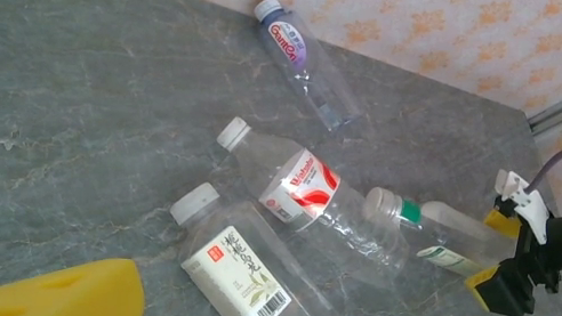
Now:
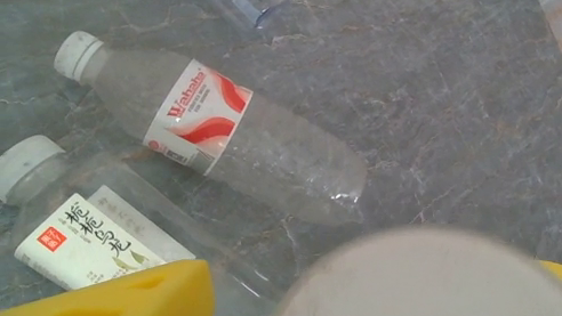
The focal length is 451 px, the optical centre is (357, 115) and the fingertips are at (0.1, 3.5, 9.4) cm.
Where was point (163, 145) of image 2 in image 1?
[278, 204]
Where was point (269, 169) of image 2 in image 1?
[344, 234]
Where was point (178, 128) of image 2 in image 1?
[295, 193]
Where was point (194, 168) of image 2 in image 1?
[291, 224]
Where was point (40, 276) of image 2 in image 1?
[189, 281]
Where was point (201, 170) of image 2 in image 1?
[296, 227]
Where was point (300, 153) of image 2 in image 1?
[367, 227]
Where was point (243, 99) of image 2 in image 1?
[336, 181]
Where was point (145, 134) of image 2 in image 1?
[268, 194]
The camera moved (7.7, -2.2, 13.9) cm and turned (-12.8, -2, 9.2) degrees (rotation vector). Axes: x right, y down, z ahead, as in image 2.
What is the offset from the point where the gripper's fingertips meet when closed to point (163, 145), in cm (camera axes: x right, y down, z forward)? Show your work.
Same point in image 1: (278, 204)
Lens distortion: small
Corrected for the turn = (278, 204) rotated by (12.8, 2, -9.2) degrees = (302, 112)
Shift in x = 302 - 163 = 139 px
Pixels from centre = 302 - 357 = -55 px
Depth = (focal length * move right - pixels from centre * move ahead) / shift = (451 * 7.7 - (-55) * 13.9) / 139 = (3472.7 - (-764.5)) / 139 = 4237.2 / 139 = 30.5 cm
Right of the camera = (x - centre x) * depth / focal length = (163 - 357) * 30.5 / 451 = -13.1 cm
Down from the camera = (y - centre y) * depth / focal length = (145 - 115) * 30.5 / 451 = 2.0 cm
Offset = (right, down, depth) - fingertips = (-13.1, 2.0, 30.5) - (0.1, 3.5, 9.4) = (-13.2, -1.5, 21.1) cm
Between the fingers? no
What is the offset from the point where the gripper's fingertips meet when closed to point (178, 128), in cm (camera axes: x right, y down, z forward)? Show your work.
Same point in image 1: (295, 193)
Lens distortion: small
Corrected for the turn = (295, 193) rotated by (12.8, 2, -9.2) degrees = (317, 99)
Shift in x = 317 - 178 = 139 px
Pixels from centre = 317 - 357 = -40 px
Depth = (focal length * move right - pixels from centre * move ahead) / shift = (451 * 7.7 - (-40) * 13.9) / 139 = (3472.7 - (-556)) / 139 = 4028.7 / 139 = 29.0 cm
Right of the camera = (x - centre x) * depth / focal length = (178 - 357) * 29.0 / 451 = -11.5 cm
Down from the camera = (y - centre y) * depth / focal length = (128 - 115) * 29.0 / 451 = 0.8 cm
Offset = (right, down, depth) - fingertips = (-11.5, 0.8, 29.0) - (0.1, 3.5, 9.4) = (-11.6, -2.7, 19.6) cm
Between the fingers? no
